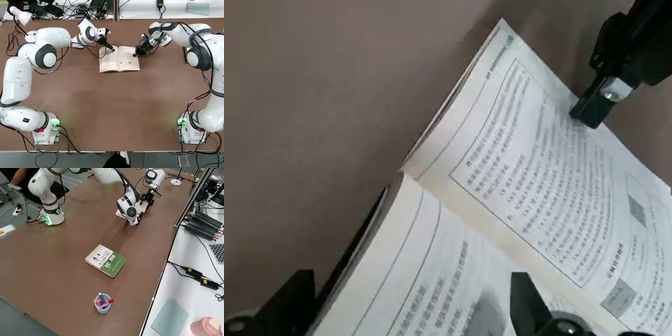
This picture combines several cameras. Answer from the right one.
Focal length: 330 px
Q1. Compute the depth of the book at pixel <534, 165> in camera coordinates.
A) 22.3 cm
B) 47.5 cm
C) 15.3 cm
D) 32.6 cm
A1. A) 22.3 cm

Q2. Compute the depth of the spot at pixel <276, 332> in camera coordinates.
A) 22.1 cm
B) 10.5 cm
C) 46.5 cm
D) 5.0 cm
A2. B) 10.5 cm

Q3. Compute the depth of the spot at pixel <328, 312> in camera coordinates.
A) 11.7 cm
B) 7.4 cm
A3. A) 11.7 cm

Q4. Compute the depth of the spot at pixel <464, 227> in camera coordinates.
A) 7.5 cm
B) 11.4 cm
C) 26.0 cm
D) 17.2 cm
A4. D) 17.2 cm

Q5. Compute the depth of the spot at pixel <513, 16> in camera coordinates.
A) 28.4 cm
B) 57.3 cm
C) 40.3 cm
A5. A) 28.4 cm

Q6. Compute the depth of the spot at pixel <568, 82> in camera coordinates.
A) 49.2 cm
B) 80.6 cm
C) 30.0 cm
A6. C) 30.0 cm

